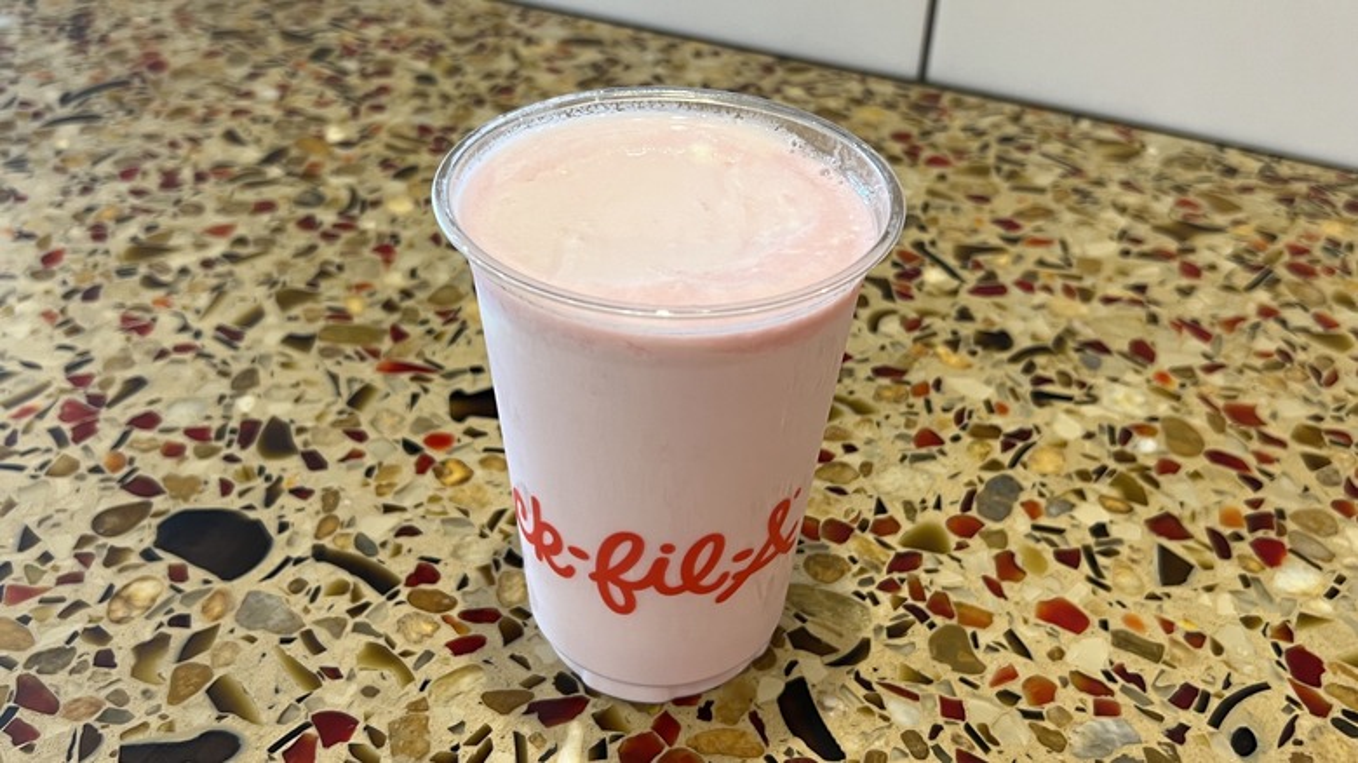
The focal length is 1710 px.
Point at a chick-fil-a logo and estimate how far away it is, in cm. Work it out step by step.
Position in the image: (657, 565)
Opposite edges: (535, 554), (789, 551)
Span in the image = sqrt((789 - 535)^2 + (554 - 551)^2) = 254 px
Actual span: about 5.8 cm
Depth = focal length * actual span / span in the image = 1710 * 5.8 / 254 = 39.0 cm
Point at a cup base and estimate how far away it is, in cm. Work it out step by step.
Position in the image: (648, 687)
Opposite edges: (566, 666), (761, 652)
Span in the image = sqrt((761 - 566)^2 + (666 - 652)^2) = 196 px
Actual span: about 4.8 cm
Depth = focal length * actual span / span in the image = 1710 * 4.8 / 196 = 41.9 cm
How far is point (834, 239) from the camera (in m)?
0.380
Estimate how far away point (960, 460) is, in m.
0.493
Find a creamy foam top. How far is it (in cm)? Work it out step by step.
Position in the image: (664, 208)
Opposite edges: (458, 197), (876, 225)
Span in the image = sqrt((876 - 458)^2 + (225 - 197)^2) = 419 px
Actual span: about 9.4 cm
Depth = focal length * actual span / span in the image = 1710 * 9.4 / 419 = 38.4 cm
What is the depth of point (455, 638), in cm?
43.3
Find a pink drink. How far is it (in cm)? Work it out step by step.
Position in the image: (664, 361)
Opposite edges: (653, 701), (669, 94)
Span in the image = sqrt((669 - 653)^2 + (701 - 94)^2) = 607 px
Actual span: about 13.5 cm
Depth = focal length * actual span / span in the image = 1710 * 13.5 / 607 = 38.0 cm
